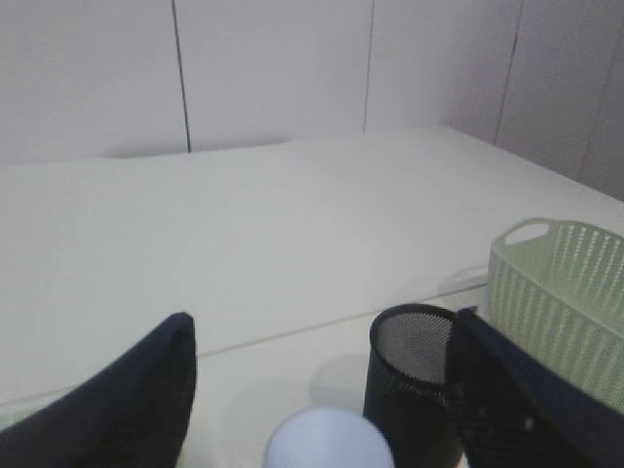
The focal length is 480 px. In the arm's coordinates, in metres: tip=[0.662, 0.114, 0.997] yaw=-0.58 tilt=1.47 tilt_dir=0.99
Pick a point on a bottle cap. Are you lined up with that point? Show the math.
Bottle cap: pixel (326, 448)
Where the gripper would land, going straight down: (311, 453)
Gap right in the picture ≈ 0.004 m
Gap up in the picture ≈ 0.001 m
Picture right, in the arm's axes = (cos(yaw), sin(yaw)) = (cos(-0.58), sin(-0.58)) = (0.836, -0.548)
Picture up, in the arm's axes = (-sin(yaw), cos(yaw)) = (0.548, 0.836)
Move = gap right * picture right + gap up * picture up = 0.004 * (0.836, -0.548) + 0.001 * (0.548, 0.836) = (0.004, -0.001) m
New position = tip + move = (0.662, 0.114) + (0.004, -0.001) = (0.666, 0.113) m
Distance to move = sqrt(0.004^2 + (-0.001)^2) = 0.004 m
Lined up (within 0.02 m)? 0.004 < 0.02, so yes
